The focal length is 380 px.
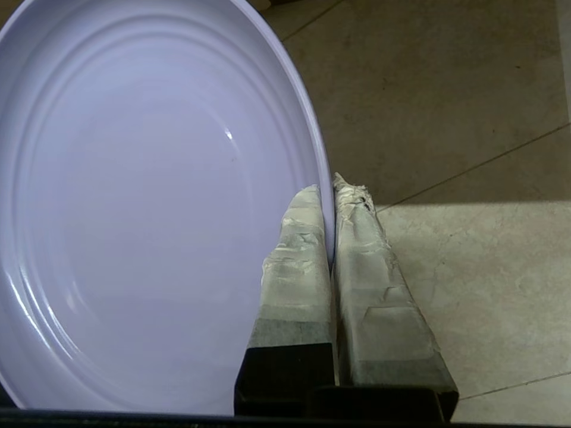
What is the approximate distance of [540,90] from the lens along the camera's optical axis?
0.542 m

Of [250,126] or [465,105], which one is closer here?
[250,126]

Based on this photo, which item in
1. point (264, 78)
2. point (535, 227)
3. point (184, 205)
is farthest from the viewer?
point (535, 227)

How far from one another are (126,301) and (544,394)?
25.92 inches

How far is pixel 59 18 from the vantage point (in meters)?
0.169

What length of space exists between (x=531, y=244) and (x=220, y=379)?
56.6 cm

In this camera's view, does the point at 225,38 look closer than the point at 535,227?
Yes

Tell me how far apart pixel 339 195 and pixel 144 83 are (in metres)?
0.111

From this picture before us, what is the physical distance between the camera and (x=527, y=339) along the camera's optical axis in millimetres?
576

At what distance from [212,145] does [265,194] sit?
3.4 cm

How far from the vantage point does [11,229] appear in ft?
0.654

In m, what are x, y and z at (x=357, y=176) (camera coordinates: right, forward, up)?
(0.123, 0.655, 0.064)

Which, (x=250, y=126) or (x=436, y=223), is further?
(x=436, y=223)

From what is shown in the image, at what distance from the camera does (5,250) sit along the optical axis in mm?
198

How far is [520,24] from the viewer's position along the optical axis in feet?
1.785

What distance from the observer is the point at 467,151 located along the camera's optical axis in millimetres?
586

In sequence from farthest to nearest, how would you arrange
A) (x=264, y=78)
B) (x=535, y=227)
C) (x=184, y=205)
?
(x=535, y=227), (x=184, y=205), (x=264, y=78)

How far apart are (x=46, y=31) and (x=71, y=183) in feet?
0.229

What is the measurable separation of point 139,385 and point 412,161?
1.787ft

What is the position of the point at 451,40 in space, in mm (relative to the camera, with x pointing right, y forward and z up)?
(256, 580, 268)

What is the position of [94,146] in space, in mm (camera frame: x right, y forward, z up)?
(-93, 189, 33)

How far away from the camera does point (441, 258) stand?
0.616m

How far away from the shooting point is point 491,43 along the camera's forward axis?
560 mm
